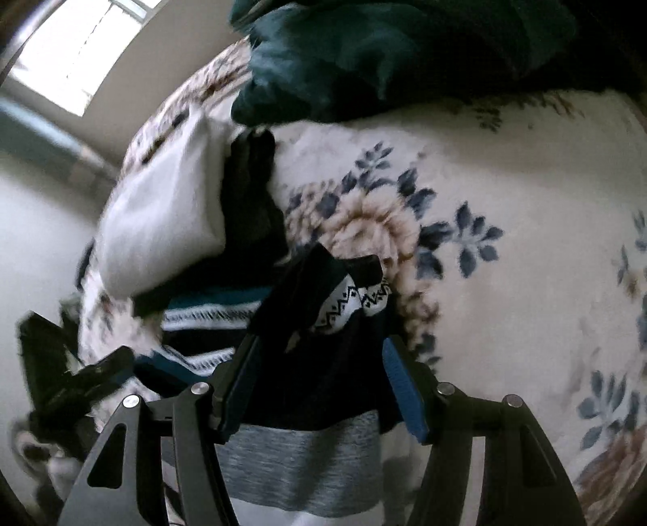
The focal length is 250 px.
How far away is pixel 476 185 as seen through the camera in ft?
0.512

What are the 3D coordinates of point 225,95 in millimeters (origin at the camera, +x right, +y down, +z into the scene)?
(-195, -365, 387)

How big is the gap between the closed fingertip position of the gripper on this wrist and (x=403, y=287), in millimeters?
72

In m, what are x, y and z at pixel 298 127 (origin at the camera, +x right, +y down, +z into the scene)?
(-0.028, -0.177, 0.266)

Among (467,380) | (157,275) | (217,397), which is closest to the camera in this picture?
(217,397)

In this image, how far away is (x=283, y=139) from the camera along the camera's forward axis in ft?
0.890

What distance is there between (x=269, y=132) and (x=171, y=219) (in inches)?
6.20

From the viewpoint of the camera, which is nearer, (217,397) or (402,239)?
(217,397)

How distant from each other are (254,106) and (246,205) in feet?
0.547

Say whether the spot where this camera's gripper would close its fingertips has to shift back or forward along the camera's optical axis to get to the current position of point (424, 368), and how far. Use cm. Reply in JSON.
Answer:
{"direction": "back", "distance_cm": 4.3}

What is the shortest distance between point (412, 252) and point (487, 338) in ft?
0.265

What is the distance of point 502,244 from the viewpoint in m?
0.138

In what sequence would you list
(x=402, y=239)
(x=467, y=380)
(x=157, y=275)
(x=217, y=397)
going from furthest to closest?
(x=157, y=275) → (x=402, y=239) → (x=467, y=380) → (x=217, y=397)

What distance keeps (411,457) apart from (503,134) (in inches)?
10.85

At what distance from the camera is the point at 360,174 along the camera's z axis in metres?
0.208

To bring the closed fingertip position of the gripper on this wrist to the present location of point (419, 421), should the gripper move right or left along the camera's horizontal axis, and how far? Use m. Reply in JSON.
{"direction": "right", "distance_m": 0.030}

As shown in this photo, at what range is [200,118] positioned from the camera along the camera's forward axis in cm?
22.8

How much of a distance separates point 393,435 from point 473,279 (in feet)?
0.398

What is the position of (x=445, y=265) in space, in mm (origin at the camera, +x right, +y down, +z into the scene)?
(85, -5, 155)

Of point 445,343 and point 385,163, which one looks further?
point 385,163

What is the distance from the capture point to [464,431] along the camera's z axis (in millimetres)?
53

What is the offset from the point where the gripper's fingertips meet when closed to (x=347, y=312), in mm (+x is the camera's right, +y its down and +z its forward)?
(14, -14, 13)

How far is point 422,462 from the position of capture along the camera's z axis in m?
0.129

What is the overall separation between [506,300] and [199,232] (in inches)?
9.78

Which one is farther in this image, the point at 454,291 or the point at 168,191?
the point at 168,191

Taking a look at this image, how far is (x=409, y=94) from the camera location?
160mm

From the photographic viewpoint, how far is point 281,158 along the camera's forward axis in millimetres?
263
